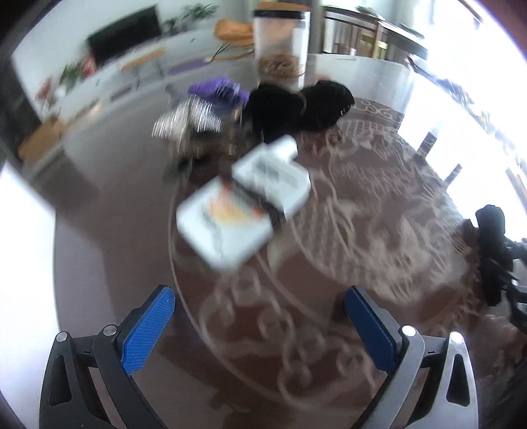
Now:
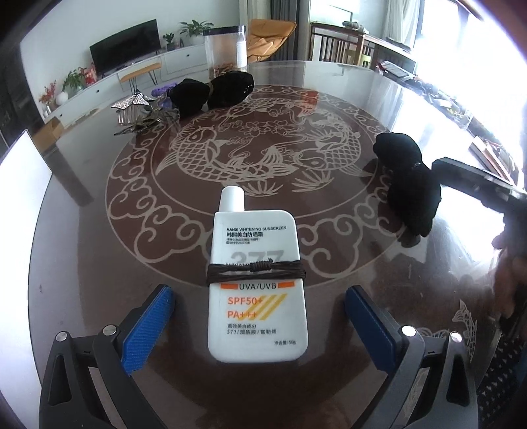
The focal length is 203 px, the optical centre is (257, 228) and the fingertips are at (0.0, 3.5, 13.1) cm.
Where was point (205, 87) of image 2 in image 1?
[296, 101]
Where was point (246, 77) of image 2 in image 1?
[345, 91]
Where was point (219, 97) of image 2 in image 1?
[314, 117]
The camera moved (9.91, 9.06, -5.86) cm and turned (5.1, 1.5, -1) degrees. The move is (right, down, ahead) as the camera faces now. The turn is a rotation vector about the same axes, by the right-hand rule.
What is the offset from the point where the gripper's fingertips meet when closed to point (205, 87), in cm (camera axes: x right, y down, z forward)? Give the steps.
Same point in image 1: (296, 101)
Lens distortion: too large to triangulate
Estimated depth ≈ 21.1 cm
Right of the camera ≈ -6.7 cm
Down from the camera ≈ -18.3 cm
From the fingertips = (right, down, depth) - fingertips = (-6.7, -18.3, 21.1) - (0.0, 3.5, 13.1) = (-6.7, -21.8, 8.0) cm
Between the fingers? no
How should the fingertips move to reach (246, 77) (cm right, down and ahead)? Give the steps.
Same point in image 1: (345, 91)
Lens distortion: too large to triangulate
Estimated depth ≈ 22.1 cm
Right of the camera ≈ -1.5 cm
Down from the camera ≈ -20.7 cm
From the fingertips = (right, down, depth) - fingertips = (-1.5, -20.7, 22.1) - (0.0, 3.5, 13.1) = (-1.5, -24.2, 9.0) cm
Between the fingers? no
